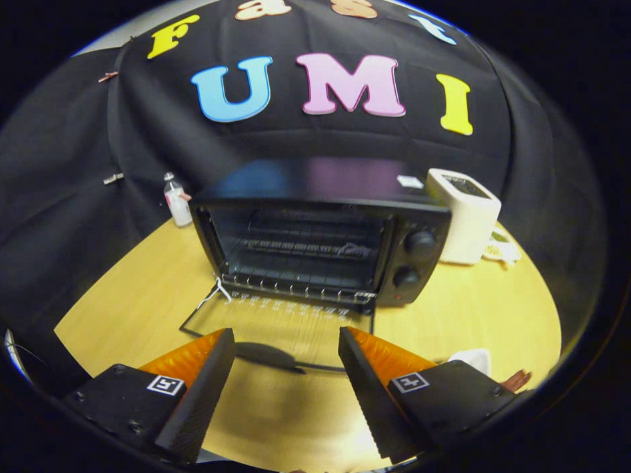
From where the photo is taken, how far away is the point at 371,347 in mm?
109

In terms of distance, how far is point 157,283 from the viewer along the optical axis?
1.224 feet

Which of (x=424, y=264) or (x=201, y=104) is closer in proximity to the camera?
(x=424, y=264)

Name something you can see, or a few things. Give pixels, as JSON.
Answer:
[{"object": "wooden table", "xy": [492, 309]}, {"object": "white cable", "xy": [502, 250]}, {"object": "black cloth wall", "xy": [52, 162]}, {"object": "toaster oven", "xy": [319, 246]}]

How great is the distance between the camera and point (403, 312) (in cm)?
30.3

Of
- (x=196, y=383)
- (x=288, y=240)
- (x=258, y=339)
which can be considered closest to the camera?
(x=196, y=383)

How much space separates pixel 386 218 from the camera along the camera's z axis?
8.96 inches

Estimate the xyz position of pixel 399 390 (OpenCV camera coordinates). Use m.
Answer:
(0.036, 0.067, 0.060)

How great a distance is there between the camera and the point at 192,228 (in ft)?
1.858

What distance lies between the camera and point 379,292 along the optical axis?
0.295 meters

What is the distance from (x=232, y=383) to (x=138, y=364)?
182mm

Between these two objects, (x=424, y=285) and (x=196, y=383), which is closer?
(x=196, y=383)

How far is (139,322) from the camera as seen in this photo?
281mm

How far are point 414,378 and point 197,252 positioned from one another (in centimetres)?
51.4

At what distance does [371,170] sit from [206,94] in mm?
729

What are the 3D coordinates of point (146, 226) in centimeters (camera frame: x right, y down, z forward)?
(-78.4, -6.2, 80.2)

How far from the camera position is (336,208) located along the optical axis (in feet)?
0.746

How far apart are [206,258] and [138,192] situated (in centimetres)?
68.2
